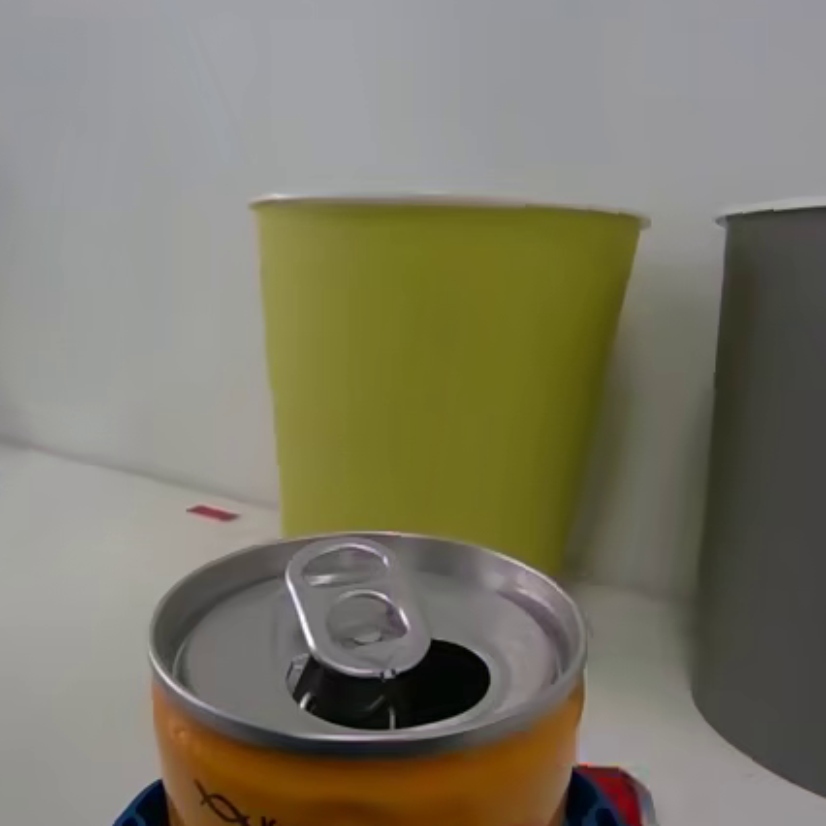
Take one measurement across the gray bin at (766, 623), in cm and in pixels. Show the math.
Physical span ≈ 22.9 cm
Edge pixels: (764, 208), (764, 764)
Span in the image = 764 − 208 = 556 px
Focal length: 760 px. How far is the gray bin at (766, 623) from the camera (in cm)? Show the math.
Distance = focal length × physical span ÷ span in the image = 760 × 22.9 ÷ 556 = 31.3 cm
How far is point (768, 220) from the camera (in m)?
0.281
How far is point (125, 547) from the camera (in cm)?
54.8
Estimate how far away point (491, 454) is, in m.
0.353
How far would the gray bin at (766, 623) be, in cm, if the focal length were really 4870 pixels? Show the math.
Distance = focal length × physical span ÷ span in the image = 4870 × 22.9 ÷ 556 = 200.6 cm
